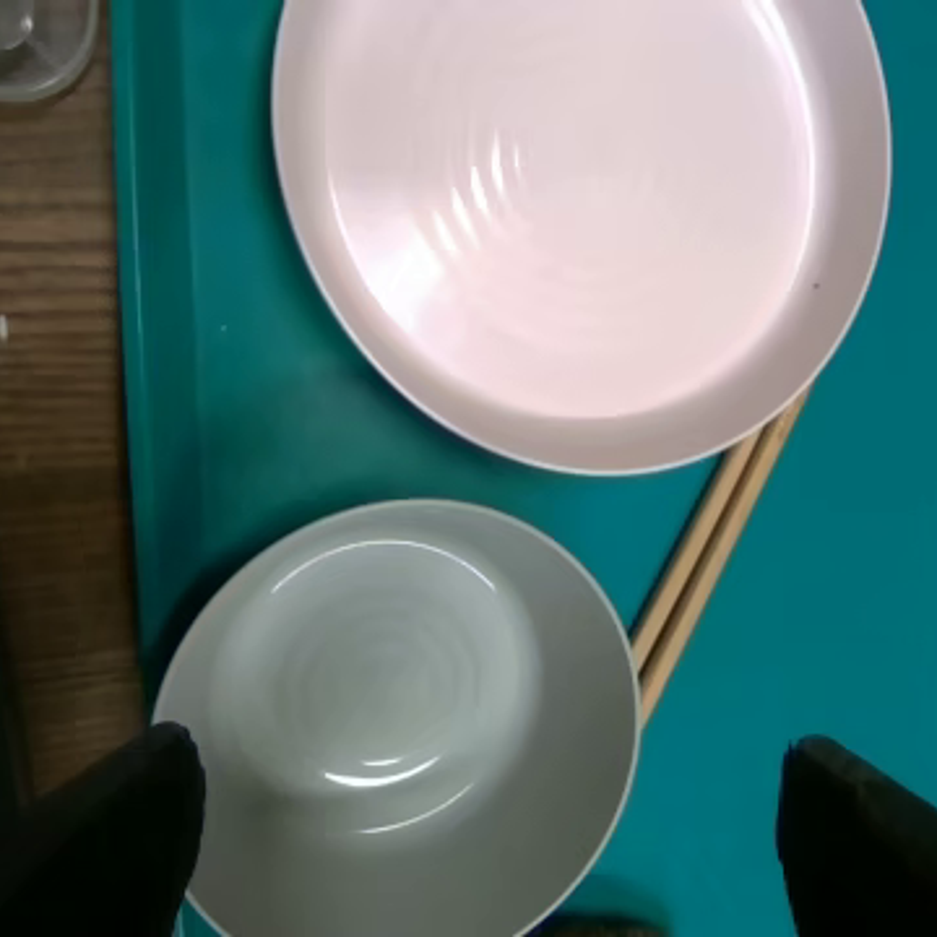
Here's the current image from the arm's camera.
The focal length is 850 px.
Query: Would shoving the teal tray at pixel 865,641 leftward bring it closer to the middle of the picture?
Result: yes
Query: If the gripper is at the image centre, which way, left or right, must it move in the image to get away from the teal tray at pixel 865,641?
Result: left
